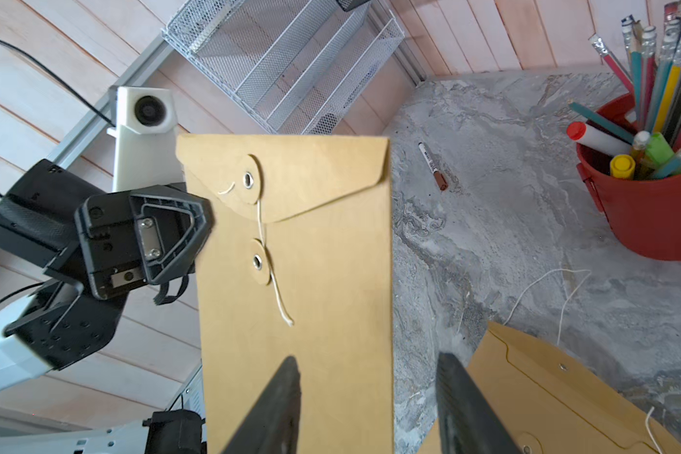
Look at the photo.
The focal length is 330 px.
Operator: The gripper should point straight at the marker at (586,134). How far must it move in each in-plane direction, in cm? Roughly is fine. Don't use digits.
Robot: eighteen centimetres right; zero centimetres up
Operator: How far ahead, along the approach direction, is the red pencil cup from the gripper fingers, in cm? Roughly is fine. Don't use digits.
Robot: sixteen centimetres
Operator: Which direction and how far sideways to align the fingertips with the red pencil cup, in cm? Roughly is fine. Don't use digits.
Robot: twenty-four centimetres right
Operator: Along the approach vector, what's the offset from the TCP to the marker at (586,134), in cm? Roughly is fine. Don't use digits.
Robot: twenty-one centimetres
